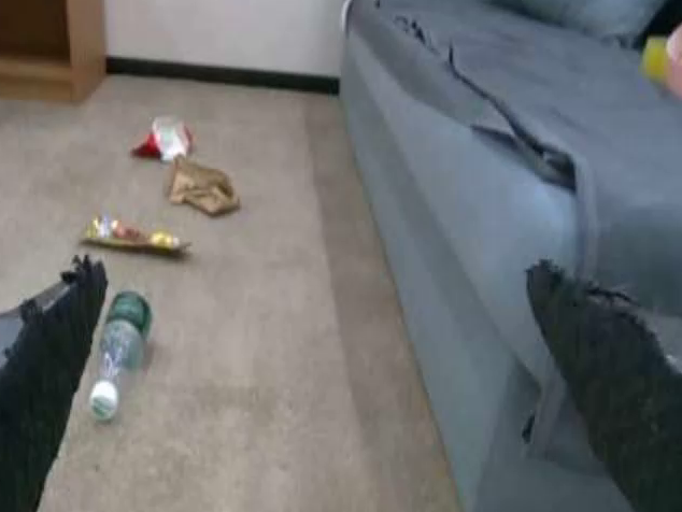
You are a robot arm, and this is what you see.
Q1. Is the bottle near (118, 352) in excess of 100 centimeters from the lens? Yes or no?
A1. No.

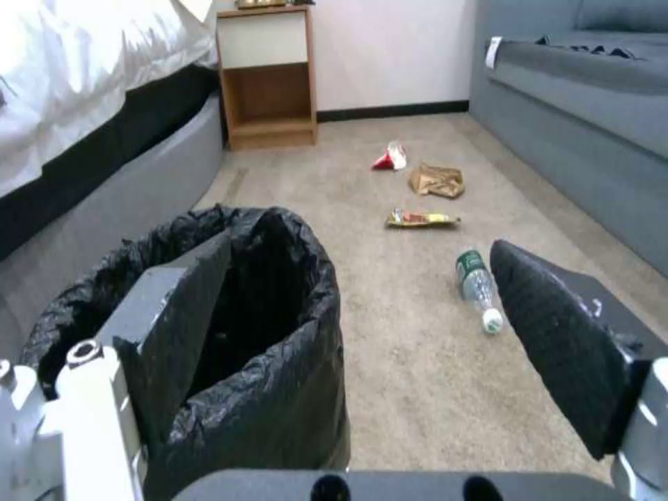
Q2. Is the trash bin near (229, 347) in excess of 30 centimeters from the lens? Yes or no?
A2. Yes.

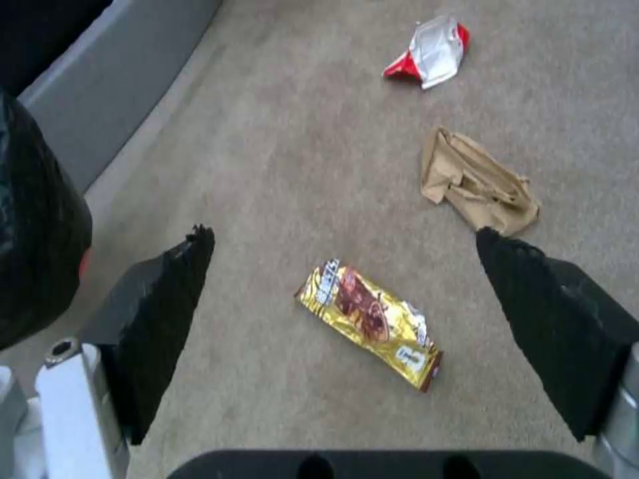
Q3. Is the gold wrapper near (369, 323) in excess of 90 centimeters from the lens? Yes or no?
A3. No.

